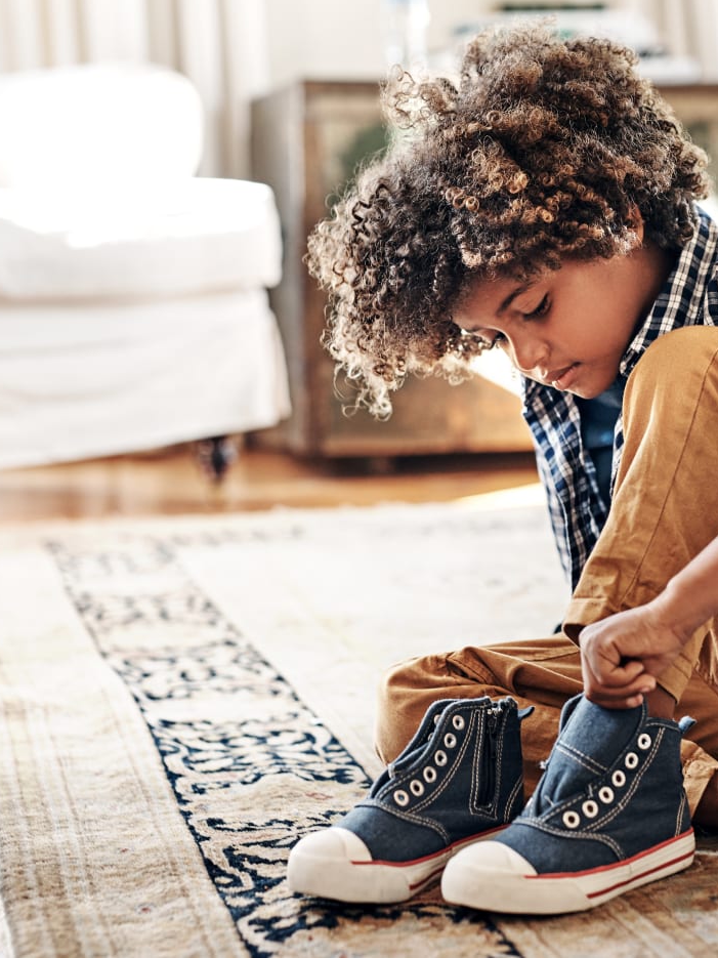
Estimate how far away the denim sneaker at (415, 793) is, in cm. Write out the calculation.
Opposite edges: (513, 699), (318, 898)
Physical size across the line of sight ≈ 16.6 cm
Size in pixels = √((513 − 318)² + (898 − 699)²) = 279 px
Focal length ≈ 1560 px
Distance = focal length × physical size ÷ size in pixels = 1560 × 16.6 ÷ 279 = 92.8 cm
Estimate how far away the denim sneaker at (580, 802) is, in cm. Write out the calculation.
Opposite edges: (449, 861), (693, 861)
Physical size across the line of sight ≈ 13.8 cm
Size in pixels = 693 − 449 = 244 px
Distance = focal length × physical size ÷ size in pixels = 1560 × 13.8 ÷ 244 = 88.2 cm
